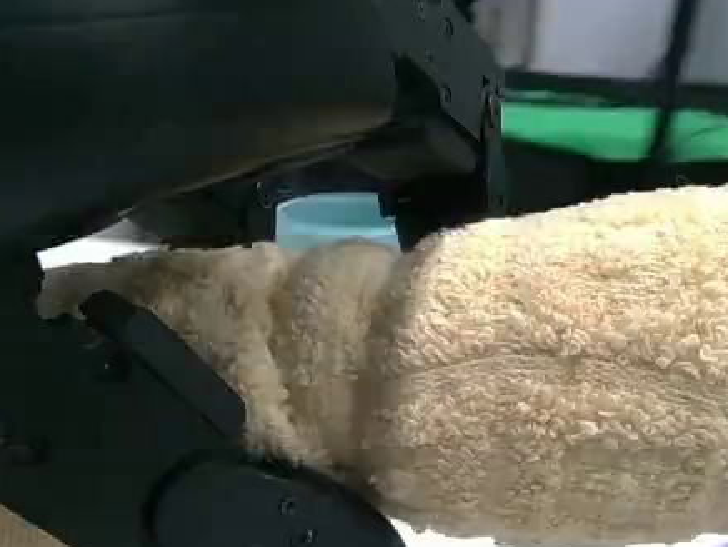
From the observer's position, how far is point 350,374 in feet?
0.32

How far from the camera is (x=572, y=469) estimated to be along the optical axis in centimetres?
9.2

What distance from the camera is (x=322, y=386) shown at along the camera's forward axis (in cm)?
9.8

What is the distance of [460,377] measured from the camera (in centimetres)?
9.3

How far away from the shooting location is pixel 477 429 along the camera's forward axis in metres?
0.09

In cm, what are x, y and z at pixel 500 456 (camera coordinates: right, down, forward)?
(2.0, 2.6, 9.3)

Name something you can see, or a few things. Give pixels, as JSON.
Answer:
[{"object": "towel", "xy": [598, 364]}]

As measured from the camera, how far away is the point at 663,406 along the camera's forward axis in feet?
0.29

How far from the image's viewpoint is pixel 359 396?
0.10 metres

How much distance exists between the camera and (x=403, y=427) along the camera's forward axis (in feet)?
0.31

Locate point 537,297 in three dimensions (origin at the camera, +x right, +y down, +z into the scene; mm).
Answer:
(25, 3, 93)
